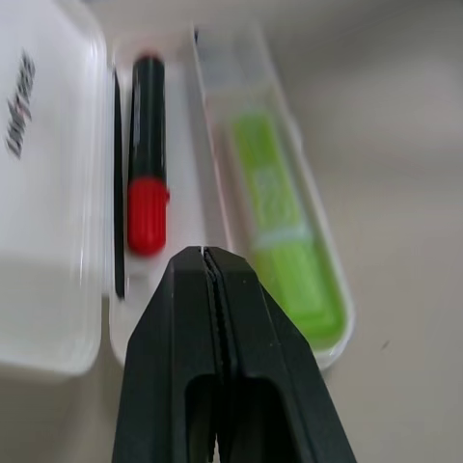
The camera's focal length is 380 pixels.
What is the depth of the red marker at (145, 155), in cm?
16.9
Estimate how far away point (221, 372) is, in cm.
6.0
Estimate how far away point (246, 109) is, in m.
0.192
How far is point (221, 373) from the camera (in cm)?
6.0
